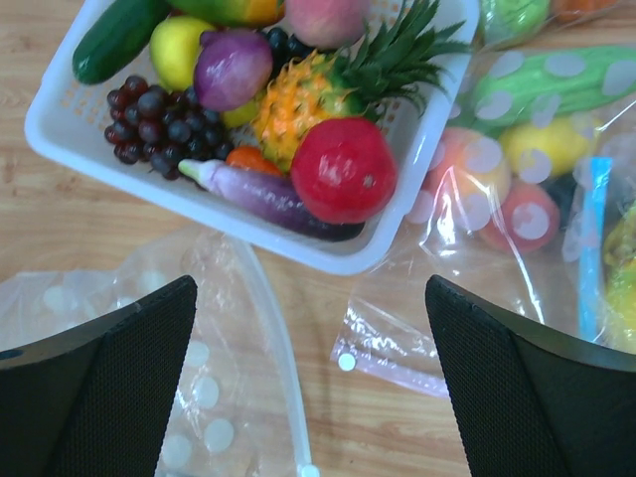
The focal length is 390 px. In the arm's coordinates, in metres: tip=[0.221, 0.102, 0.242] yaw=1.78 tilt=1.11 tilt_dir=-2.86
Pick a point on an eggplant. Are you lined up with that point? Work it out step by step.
Eggplant: at (265, 194)
Going straight down, the gripper lands at: (349, 314)
Error right in the picture ~ -0.064 m
Error up in the picture ~ 0.097 m
Picture right, in the arm's axes = (cos(yaw), sin(yaw)) = (cos(1.78), sin(1.78)) = (-0.208, 0.978)
Picture up, in the arm's axes = (-sin(yaw), cos(yaw)) = (-0.978, -0.208)
Move = error right * picture right + error up * picture up = -0.064 * (-0.208, 0.978) + 0.097 * (-0.978, -0.208) = (-0.082, -0.083) m
Target = tip + move = (0.221, 0.102) + (-0.082, -0.083) = (0.139, 0.019) m
Length of the move = sqrt((-0.082)**2 + (-0.083)**2) = 0.117 m
Lined up (within 0.02 m)? 0.117 >= 0.02, so no
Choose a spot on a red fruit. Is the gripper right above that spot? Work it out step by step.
Red fruit: at (343, 166)
Going straight down, the gripper lands at: (349, 314)
Error right in the picture ~ 0.008 m
Error up in the picture ~ 0.086 m
Picture right, in the arm's axes = (cos(yaw), sin(yaw)) = (cos(1.78), sin(1.78)) = (-0.208, 0.978)
Picture up, in the arm's axes = (-sin(yaw), cos(yaw)) = (-0.978, -0.208)
Move = error right * picture right + error up * picture up = 0.008 * (-0.208, 0.978) + 0.086 * (-0.978, -0.208) = (-0.086, -0.010) m
Target = tip + move = (0.221, 0.102) + (-0.086, -0.010) = (0.135, 0.092) m
Length of the move = sqrt((-0.086)**2 + (-0.010)**2) = 0.087 m
Lined up (within 0.02 m)? 0.087 >= 0.02, so no
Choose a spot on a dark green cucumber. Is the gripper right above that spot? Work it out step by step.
Dark green cucumber: at (120, 34)
Going straight down, the gripper lands at: (349, 314)
Error right in the picture ~ -0.193 m
Error up in the picture ~ 0.245 m
Picture right, in the arm's axes = (cos(yaw), sin(yaw)) = (cos(1.78), sin(1.78)) = (-0.208, 0.978)
Picture up, in the arm's axes = (-sin(yaw), cos(yaw)) = (-0.978, -0.208)
Move = error right * picture right + error up * picture up = -0.193 * (-0.208, 0.978) + 0.245 * (-0.978, -0.208) = (-0.199, -0.240) m
Target = tip + move = (0.221, 0.102) + (-0.199, -0.240) = (0.022, -0.138) m
Length of the move = sqrt((-0.199)**2 + (-0.240)**2) = 0.312 m
Lined up (within 0.02 m)? 0.312 >= 0.02, so no
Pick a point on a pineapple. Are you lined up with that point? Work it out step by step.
Pineapple: at (334, 84)
Going straight down, the gripper lands at: (349, 314)
Error right in the picture ~ -0.001 m
Error up in the picture ~ 0.171 m
Picture right, in the arm's axes = (cos(yaw), sin(yaw)) = (cos(1.78), sin(1.78)) = (-0.208, 0.978)
Picture up, in the arm's axes = (-sin(yaw), cos(yaw)) = (-0.978, -0.208)
Move = error right * picture right + error up * picture up = -0.001 * (-0.208, 0.978) + 0.171 * (-0.978, -0.208) = (-0.167, -0.037) m
Target = tip + move = (0.221, 0.102) + (-0.167, -0.037) = (0.054, 0.065) m
Length of the move = sqrt((-0.167)**2 + (-0.037)**2) = 0.171 m
Lined up (within 0.02 m)? 0.171 >= 0.02, so no
